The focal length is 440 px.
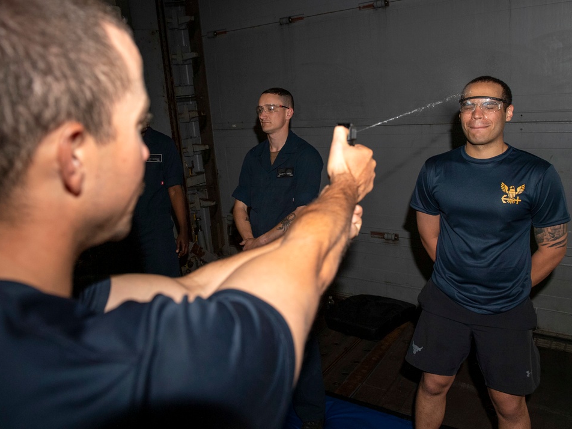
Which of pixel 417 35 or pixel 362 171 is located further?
pixel 417 35

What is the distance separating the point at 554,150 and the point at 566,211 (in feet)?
4.80

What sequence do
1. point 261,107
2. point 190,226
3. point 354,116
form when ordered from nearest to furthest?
point 261,107 → point 354,116 → point 190,226

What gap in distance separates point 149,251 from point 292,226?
3615mm

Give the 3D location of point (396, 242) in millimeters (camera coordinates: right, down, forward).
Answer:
(1224, 309, 4839)

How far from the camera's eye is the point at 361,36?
180 inches

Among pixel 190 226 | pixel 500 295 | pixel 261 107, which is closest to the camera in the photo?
pixel 500 295

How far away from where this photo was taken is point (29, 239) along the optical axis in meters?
0.85

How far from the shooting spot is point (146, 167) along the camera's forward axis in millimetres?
4267

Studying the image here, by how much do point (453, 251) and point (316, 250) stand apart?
211 centimetres

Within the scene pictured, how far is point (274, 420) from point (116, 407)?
1.01 ft

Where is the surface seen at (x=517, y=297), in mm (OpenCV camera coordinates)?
(1453, 518, 2746)

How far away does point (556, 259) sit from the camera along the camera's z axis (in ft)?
9.29

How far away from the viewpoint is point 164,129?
552cm

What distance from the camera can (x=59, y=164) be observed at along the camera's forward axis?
2.66 feet

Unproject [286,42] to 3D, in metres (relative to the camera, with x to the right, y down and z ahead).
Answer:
(0.00, -1.99, 5.06)

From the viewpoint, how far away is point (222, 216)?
244 inches

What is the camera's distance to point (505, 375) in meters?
2.67

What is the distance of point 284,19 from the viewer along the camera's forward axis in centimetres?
498

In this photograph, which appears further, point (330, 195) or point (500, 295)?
point (500, 295)

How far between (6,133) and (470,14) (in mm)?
4202

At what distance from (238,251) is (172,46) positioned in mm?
2773

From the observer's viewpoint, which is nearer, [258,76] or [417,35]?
[417,35]
